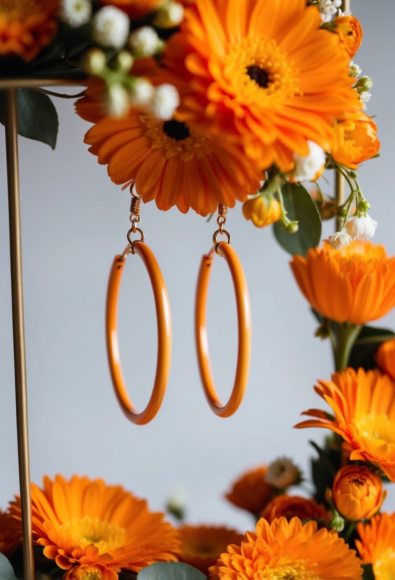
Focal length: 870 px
What width must the gripper clear to close on the green leaf @ x=304, y=219? Answer in mm.
-> 17 mm
how long is the orange calendula flower @ x=96, y=527
(a) 96 mm
(b) 27 mm
(c) 63 mm
(d) 41 mm
-> c
With the gripper opened to 10 mm, will the yellow flower center @ x=259, y=71 fit between the fingers?
(a) No
(b) Yes
-> a
